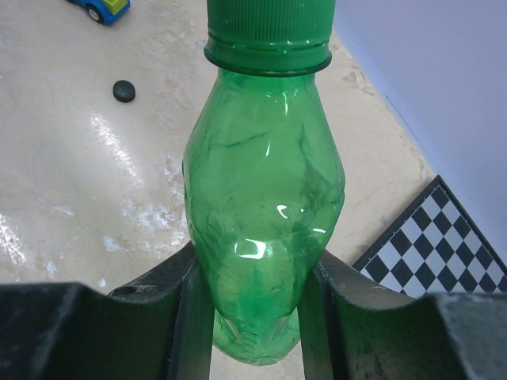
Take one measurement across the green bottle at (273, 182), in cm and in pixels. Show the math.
Actual span ≈ 5.0 cm
Opposite edges: (184, 182), (344, 182)
Span in the image = 344 − 184 = 160 px
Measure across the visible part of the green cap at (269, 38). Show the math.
Actual span ≈ 3.0 cm
Opposite edges: (208, 38), (329, 38)
Span in the image = 329 − 208 = 121 px
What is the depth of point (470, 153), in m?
0.59
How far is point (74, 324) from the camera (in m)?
0.04
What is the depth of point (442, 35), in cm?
52.2
